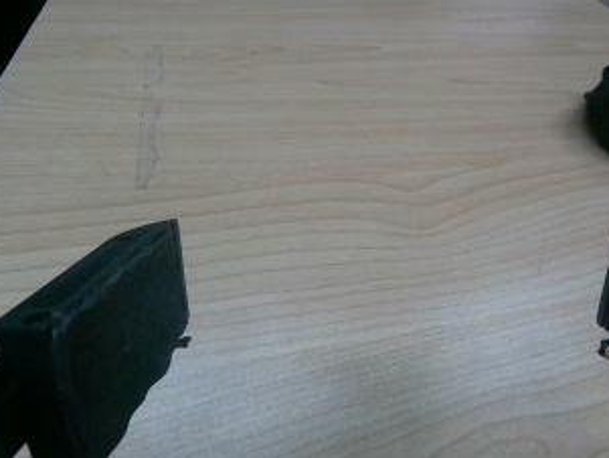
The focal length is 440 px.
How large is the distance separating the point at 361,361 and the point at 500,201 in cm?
11.0

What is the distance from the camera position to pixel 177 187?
200mm

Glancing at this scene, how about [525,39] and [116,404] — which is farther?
[525,39]

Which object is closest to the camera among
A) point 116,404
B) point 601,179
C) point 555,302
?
point 116,404

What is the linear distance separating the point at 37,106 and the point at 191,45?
0.11 metres

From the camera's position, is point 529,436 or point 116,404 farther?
point 529,436

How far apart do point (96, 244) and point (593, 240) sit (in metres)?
0.21

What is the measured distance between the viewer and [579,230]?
0.19 m

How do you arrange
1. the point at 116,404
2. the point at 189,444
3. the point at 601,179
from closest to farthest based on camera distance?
the point at 116,404, the point at 189,444, the point at 601,179

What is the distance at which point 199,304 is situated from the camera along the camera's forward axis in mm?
157

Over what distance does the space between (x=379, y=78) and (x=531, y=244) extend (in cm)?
15.7

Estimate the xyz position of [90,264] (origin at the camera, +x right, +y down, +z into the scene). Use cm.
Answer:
(-3.4, 0.6, 7.5)

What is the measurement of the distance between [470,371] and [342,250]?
0.07 metres

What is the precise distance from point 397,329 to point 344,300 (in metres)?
0.02

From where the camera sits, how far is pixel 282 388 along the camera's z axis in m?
0.14

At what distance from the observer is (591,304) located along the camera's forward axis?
0.521 feet

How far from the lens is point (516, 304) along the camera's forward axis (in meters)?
0.16

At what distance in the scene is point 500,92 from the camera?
0.922ft

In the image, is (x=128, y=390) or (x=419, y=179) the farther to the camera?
(x=419, y=179)

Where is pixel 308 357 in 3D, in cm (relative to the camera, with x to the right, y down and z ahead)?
(0.2, 4.2, 14.3)

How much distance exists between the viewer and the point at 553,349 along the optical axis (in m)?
0.14

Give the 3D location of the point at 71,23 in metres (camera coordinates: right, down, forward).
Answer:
(-0.162, -0.144, 0.322)

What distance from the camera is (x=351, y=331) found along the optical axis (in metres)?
0.15
